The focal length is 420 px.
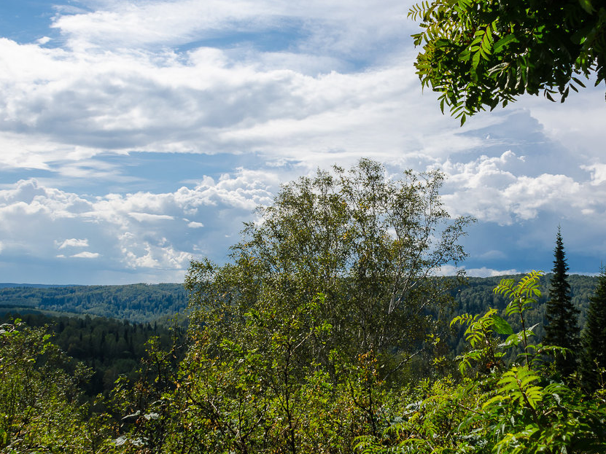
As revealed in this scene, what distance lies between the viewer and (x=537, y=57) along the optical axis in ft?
6.60

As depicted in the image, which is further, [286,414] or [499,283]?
[286,414]

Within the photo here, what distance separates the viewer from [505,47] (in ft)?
7.00

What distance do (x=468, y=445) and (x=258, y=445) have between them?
3281 millimetres

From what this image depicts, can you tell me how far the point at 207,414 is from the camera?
4.45m

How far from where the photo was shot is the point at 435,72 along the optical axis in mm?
2735

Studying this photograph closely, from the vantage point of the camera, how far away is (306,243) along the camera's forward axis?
981 inches

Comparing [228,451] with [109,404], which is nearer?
[228,451]

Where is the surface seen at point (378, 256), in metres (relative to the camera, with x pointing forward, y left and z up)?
(23.35, -4.32, -1.63)

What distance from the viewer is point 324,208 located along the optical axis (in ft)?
85.3

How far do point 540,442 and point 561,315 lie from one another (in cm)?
3757

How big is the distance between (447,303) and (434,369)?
386 centimetres

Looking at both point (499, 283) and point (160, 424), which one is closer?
point (499, 283)

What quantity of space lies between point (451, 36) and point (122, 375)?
5.81 m

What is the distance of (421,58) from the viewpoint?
2.73m

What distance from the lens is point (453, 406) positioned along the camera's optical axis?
135 inches

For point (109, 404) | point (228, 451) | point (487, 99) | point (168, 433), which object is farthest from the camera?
point (109, 404)

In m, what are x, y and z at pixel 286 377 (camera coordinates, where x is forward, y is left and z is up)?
(4.12, 0.14, -1.44)

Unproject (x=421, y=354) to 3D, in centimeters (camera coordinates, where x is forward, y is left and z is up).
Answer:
(2553, -732, -782)

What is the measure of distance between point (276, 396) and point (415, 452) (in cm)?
229

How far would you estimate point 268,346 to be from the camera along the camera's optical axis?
5635 millimetres

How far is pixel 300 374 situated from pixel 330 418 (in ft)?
51.1

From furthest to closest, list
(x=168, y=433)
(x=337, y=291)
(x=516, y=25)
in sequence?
(x=337, y=291)
(x=168, y=433)
(x=516, y=25)
